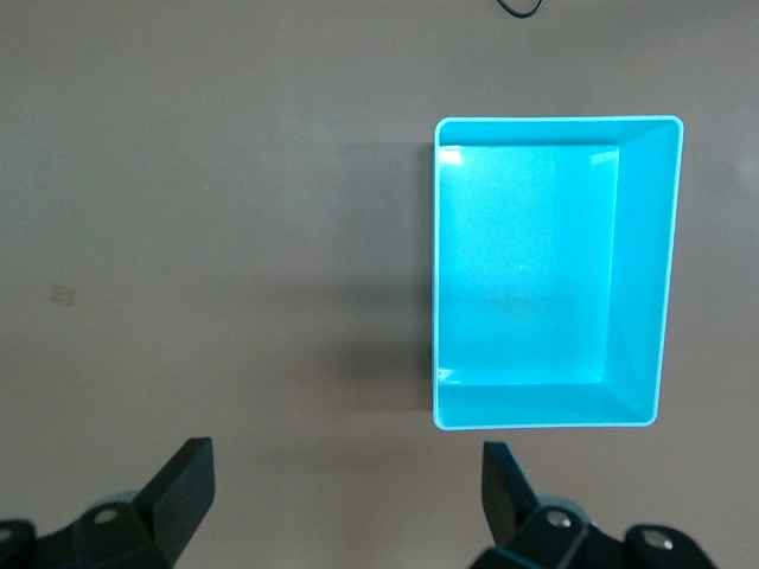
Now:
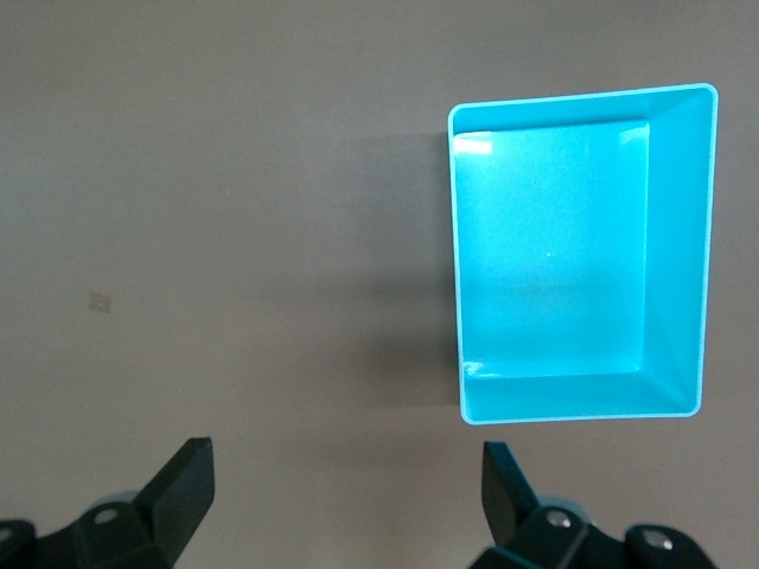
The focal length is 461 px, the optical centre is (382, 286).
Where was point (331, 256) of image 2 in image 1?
[310, 259]
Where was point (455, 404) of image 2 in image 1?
[427, 410]
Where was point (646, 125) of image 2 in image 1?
[616, 149]
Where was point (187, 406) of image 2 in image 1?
[153, 405]
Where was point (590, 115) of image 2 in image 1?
[567, 137]
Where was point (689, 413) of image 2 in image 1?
[646, 422]
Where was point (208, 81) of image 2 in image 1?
[192, 75]
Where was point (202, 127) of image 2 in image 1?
[183, 121]
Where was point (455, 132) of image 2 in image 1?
[441, 144]
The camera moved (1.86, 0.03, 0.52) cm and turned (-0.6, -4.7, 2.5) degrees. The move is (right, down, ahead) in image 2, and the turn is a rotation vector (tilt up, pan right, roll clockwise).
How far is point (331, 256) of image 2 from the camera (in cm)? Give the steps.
Same point in image 1: (310, 259)
Lens distortion: small
With the camera's turn undone = (310, 259) rotated by (0.6, 4.7, -2.5) degrees = (347, 257)
Disparity in x = 347 − 331 = 16 px
Pixels from centre = 347 − 382 = -35 px
Depth = (focal length × move right − pixels from centre × move ahead) ÷ disparity = (461 × 1.86 − (-35) × 0.52) ÷ 16 = (857.46 − (-18.2)) ÷ 16 = 875.66 ÷ 16 = 54.7 cm
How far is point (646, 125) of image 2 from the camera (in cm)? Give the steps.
Same point in image 1: (616, 149)
Lens distortion: small
With the camera's turn undone = (616, 149) rotated by (0.6, 4.7, -2.5) degrees = (660, 126)
Disparity in x = 660 − 646 = 14 px
Pixels from centre = 660 − 382 = 278 px
Depth = (focal length × move right − pixels from centre × move ahead) ÷ disparity = (461 × 1.86 − 278 × 0.52) ÷ 14 = (857.46 − 144.56) ÷ 14 = 712.9 ÷ 14 = 50.9 cm
